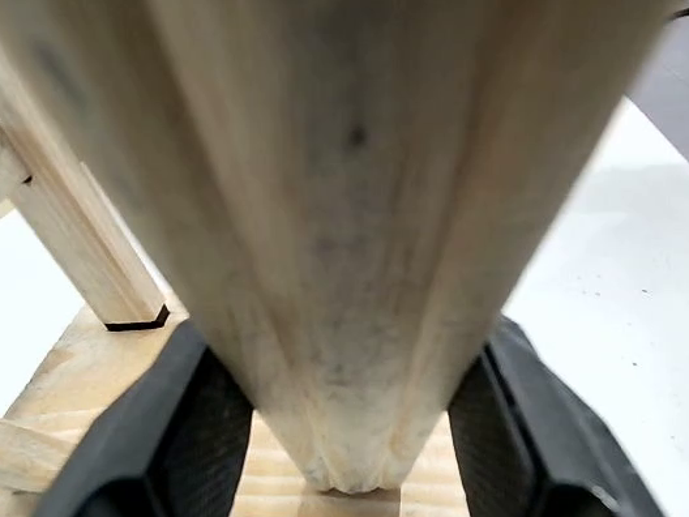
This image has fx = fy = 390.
Could you estimate how far the point at [248, 418] is from the camera in cm? Number only.
7.7

Has the point at [72, 385] got more than 10 cm of space between it and the camera? Yes or no?
Yes.

What's the camera's distance to the point at [138, 394] in cm? Number only.
5.9

farther from camera: the point at [534, 135] or the point at [252, 398]?
point at [252, 398]

How long would a straight line from the point at [252, 398] to the point at [534, 135] be in cm? Number only.
6.5

What's the depth of the point at [90, 357] in this frame in cm? Number only.
19.8

At what distance from the camera does the point at [389, 515] appear in cm? Number only.
11.4

Measure the point at [72, 385] to the point at [138, 394], straight line. In cm, please. Number only.
16.6

